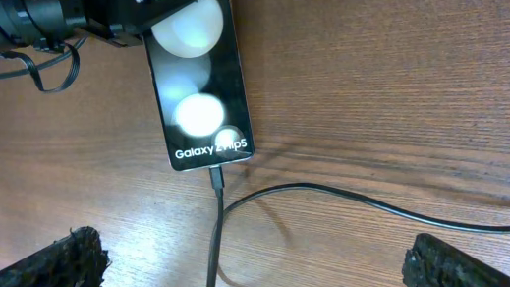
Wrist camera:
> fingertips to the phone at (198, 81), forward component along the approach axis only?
17.0 cm.
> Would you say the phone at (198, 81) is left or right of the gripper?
Left.
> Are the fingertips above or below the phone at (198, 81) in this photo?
Below.
